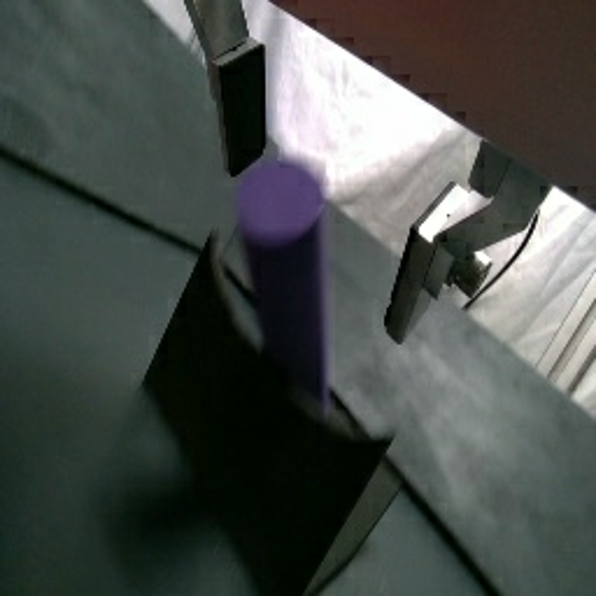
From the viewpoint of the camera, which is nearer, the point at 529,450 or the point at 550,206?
the point at 529,450

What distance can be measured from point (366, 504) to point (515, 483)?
208 millimetres

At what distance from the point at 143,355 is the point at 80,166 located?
202 mm

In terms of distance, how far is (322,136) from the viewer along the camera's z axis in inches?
27.53

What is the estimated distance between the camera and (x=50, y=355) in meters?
0.170

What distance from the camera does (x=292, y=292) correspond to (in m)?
0.132

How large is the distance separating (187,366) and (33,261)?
0.113 meters

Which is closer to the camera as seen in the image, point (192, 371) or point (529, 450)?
point (192, 371)

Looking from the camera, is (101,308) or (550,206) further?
(550,206)

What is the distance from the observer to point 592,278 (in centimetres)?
45.2

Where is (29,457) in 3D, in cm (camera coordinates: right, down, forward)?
(-9.2, 4.1, 12.7)

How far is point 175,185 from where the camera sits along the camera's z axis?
440mm

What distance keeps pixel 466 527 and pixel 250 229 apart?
1.005 feet

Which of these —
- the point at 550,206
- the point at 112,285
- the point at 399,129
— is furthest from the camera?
the point at 399,129

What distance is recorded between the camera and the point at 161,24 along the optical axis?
44.6 cm

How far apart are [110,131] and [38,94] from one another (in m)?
0.067

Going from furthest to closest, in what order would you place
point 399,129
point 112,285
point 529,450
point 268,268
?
point 399,129
point 529,450
point 112,285
point 268,268

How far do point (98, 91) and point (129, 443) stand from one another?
0.313 m

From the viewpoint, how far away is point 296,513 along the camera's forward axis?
0.147 metres

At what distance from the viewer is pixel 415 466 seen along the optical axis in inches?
13.53

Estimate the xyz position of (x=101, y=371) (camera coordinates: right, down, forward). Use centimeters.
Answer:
(-9.7, 2.7, 18.6)

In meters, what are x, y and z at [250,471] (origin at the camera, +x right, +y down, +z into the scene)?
(-0.018, 0.057, 0.161)

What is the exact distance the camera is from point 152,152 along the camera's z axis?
415 mm
